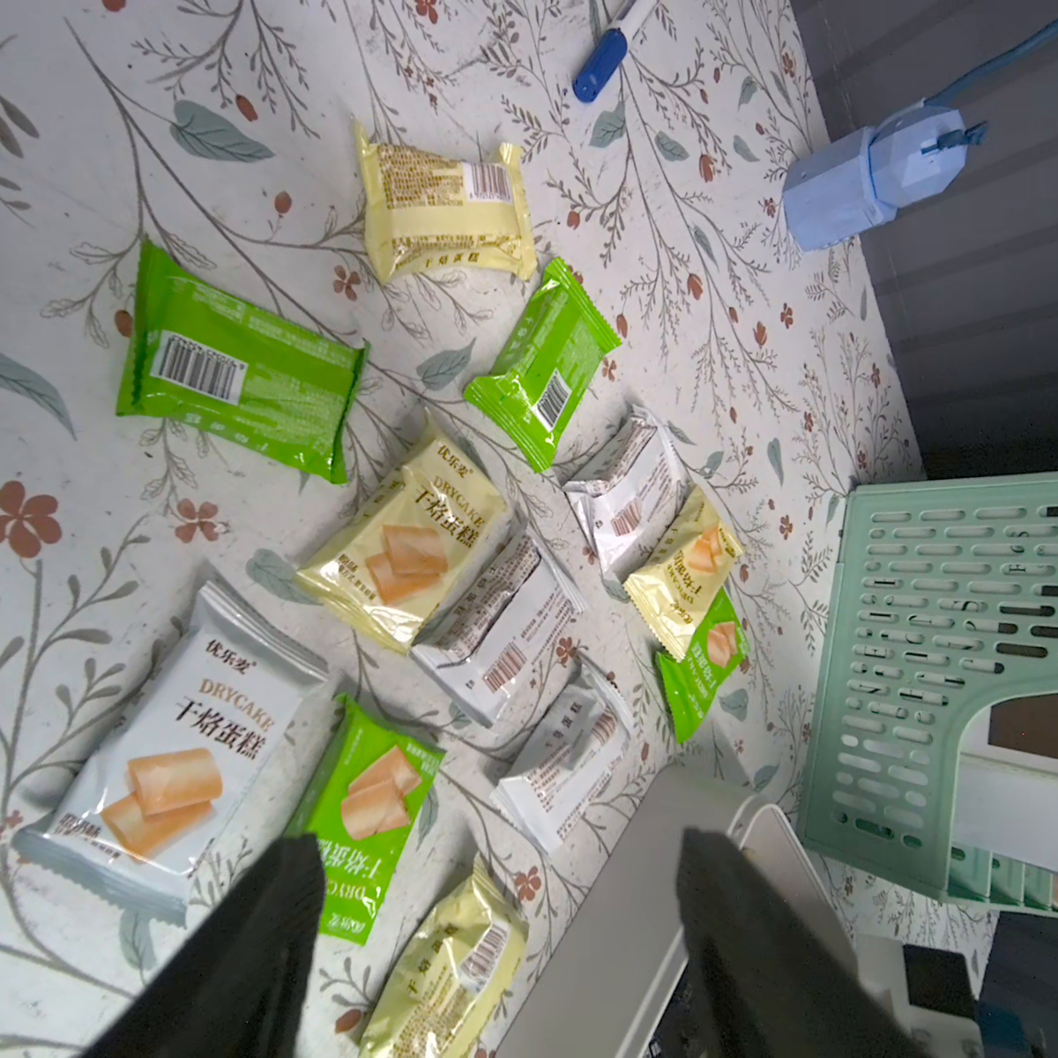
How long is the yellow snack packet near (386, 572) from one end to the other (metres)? 0.076 m
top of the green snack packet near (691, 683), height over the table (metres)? 0.017 m
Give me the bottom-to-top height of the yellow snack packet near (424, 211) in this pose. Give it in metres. 0.025 m
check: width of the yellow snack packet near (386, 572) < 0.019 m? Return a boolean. false
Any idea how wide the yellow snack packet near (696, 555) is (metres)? 0.043 m
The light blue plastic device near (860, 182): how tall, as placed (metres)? 0.095 m
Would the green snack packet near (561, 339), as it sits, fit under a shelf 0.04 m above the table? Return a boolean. true
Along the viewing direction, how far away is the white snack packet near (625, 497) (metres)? 0.293 m
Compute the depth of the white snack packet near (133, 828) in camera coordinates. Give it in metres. 0.180 m
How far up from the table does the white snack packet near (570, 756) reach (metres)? 0.025 m
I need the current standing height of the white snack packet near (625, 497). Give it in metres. 0.026 m
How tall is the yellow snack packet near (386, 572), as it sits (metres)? 0.022 m
